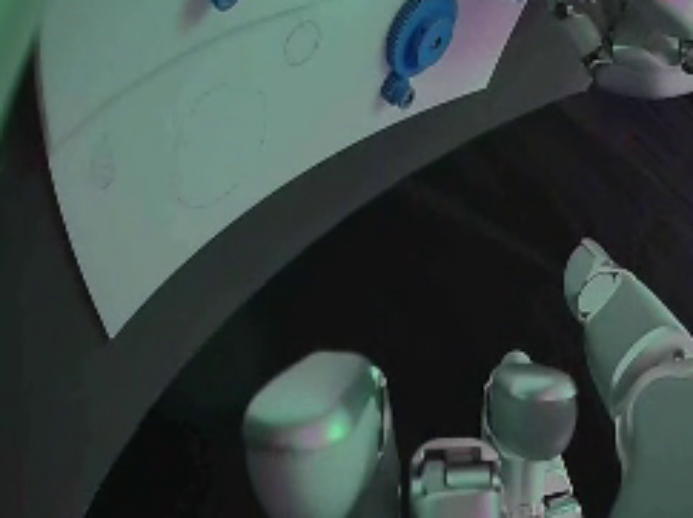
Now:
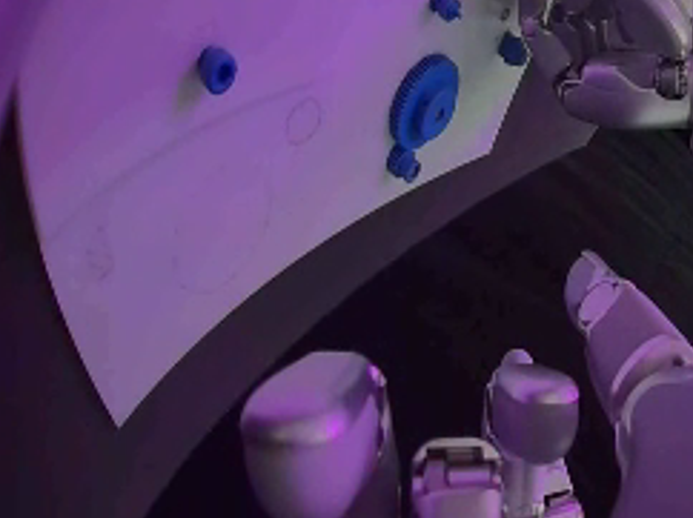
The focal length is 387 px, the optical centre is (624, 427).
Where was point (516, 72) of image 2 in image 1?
[516, 7]
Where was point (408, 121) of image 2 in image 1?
[404, 48]
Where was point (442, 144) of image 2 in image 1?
[438, 73]
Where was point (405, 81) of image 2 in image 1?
[402, 9]
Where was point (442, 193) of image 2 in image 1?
[436, 124]
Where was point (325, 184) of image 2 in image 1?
[319, 106]
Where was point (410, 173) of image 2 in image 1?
[404, 100]
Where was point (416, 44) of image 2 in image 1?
out of view
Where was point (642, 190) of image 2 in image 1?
[643, 144]
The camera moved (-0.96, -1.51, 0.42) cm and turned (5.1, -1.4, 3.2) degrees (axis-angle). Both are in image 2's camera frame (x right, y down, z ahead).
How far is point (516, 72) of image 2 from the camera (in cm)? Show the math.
Match in image 1: (516, 7)
Lens distortion: too large to triangulate
Depth: about 31.2 cm
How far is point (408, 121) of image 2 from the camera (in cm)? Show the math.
Match in image 1: (404, 48)
Lens distortion: too large to triangulate
Depth: about 20.9 cm
